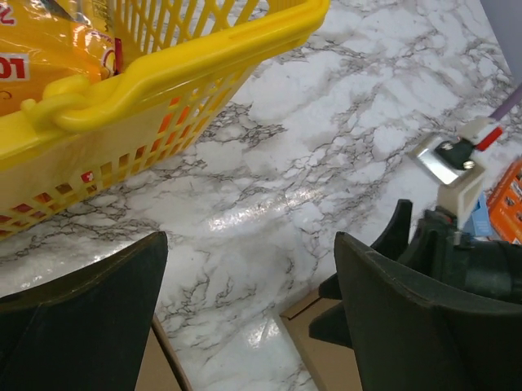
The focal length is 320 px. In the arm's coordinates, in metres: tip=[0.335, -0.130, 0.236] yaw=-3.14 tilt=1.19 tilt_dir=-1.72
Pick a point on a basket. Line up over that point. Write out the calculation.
Basket: pixel (160, 121)
Going straight down, the gripper lands at: (188, 269)
Error right in the picture ≈ -0.045 m
Error up in the picture ≈ 0.086 m
Picture right, in the arm's axes = (cos(yaw), sin(yaw)) = (cos(-3.14), sin(-3.14)) = (-1.000, -0.002)
Picture up, in the arm's axes = (-sin(yaw), cos(yaw)) = (0.002, -1.000)
Move = error right · picture right + error up · picture up = -0.045 · (-1.000, -0.002) + 0.086 · (0.002, -1.000) = (0.045, -0.086) m
New position = tip + move = (0.335, -0.130) + (0.045, -0.086) = (0.380, -0.216) m
Distance to move = √(0.045² + (-0.086)²) = 0.097 m
Lined up before the move (within 0.02 m)? 0.097 ≥ 0.02, so no
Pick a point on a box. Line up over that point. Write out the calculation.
Box: pixel (330, 362)
Going straight down, the gripper lands at: (188, 269)
Error right in the picture ≈ 0.159 m
Error up in the picture ≈ -0.100 m
Picture right, in the arm's axes = (cos(yaw), sin(yaw)) = (cos(-3.14), sin(-3.14)) = (-1.000, -0.002)
Picture up, in the arm's axes = (-sin(yaw), cos(yaw)) = (0.002, -1.000)
Move = error right · picture right + error up · picture up = 0.159 · (-1.000, -0.002) + (-0.100) · (0.002, -1.000) = (-0.159, 0.100) m
New position = tip + move = (0.335, -0.130) + (-0.159, 0.100) = (0.176, -0.030) m
Distance to move = √((-0.159)² + 0.100²) = 0.188 m
Lined up before the move (within 0.02 m)? 0.188 ≥ 0.02, so no
